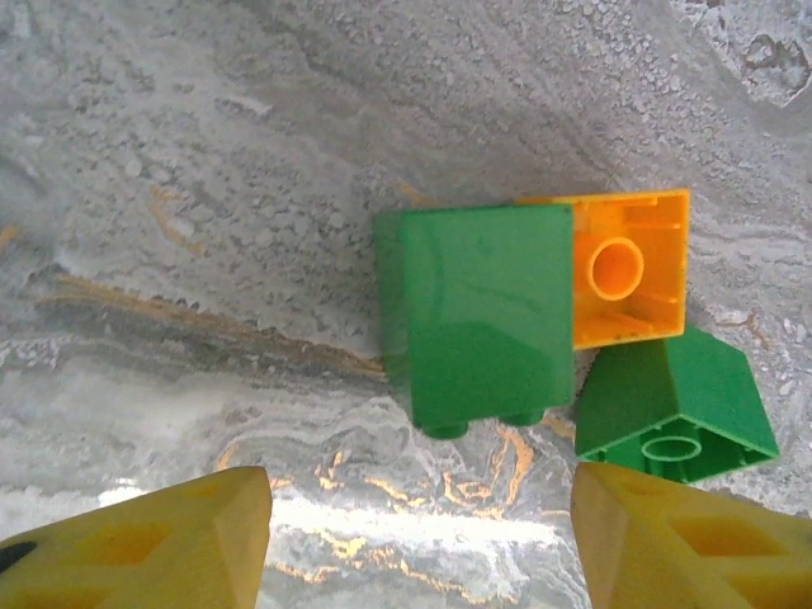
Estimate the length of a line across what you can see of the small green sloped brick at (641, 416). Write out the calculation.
True size ≈ 4.4 cm
Opposite edges: (576, 434), (756, 386)
Size in the image = √((756 - 576)² + (434 - 386)²) = 186 px
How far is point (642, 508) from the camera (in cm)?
7.0
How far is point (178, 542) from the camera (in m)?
0.06
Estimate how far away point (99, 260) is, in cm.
10.1
